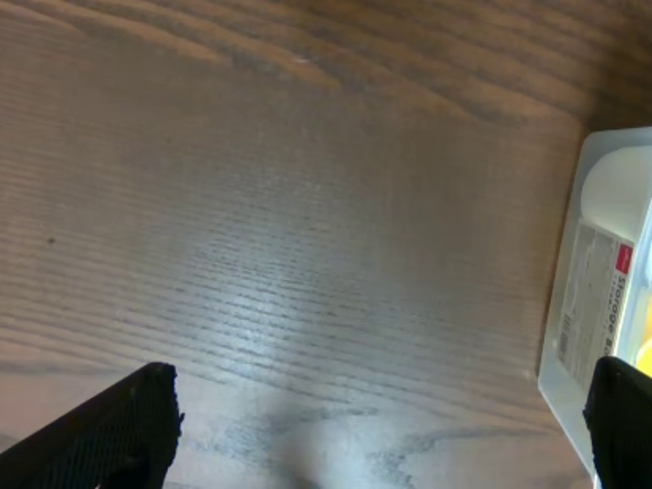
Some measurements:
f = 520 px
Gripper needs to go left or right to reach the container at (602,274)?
Right.

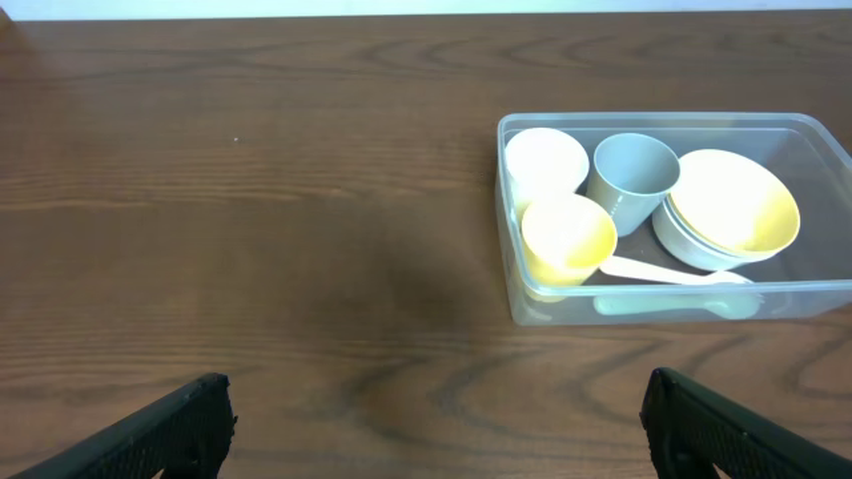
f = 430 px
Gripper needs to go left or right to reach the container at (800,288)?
Right.

